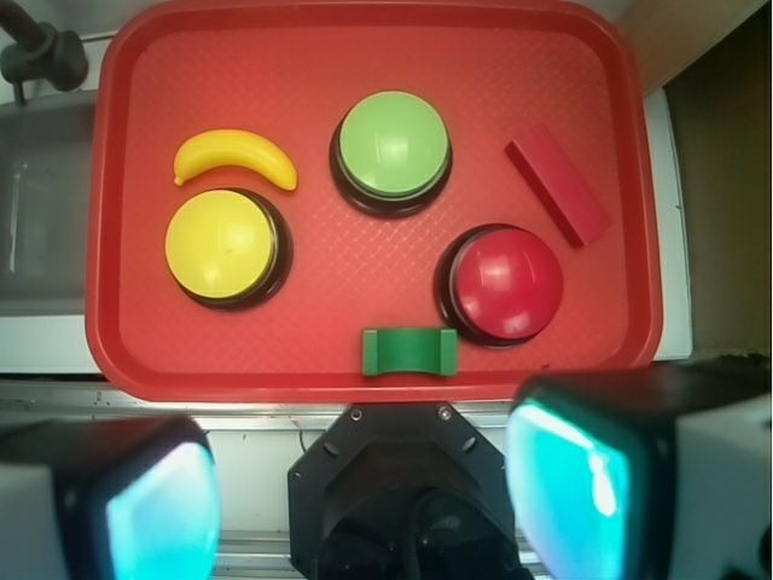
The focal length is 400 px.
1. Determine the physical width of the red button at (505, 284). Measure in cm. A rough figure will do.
I'd estimate 7 cm.
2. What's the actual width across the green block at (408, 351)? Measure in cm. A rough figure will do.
Roughly 3 cm.
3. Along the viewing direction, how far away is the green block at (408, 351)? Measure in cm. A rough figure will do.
That's 27 cm.
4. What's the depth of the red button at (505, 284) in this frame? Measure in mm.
That's 252 mm.
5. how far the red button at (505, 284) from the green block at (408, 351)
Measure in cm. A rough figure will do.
Roughly 8 cm.
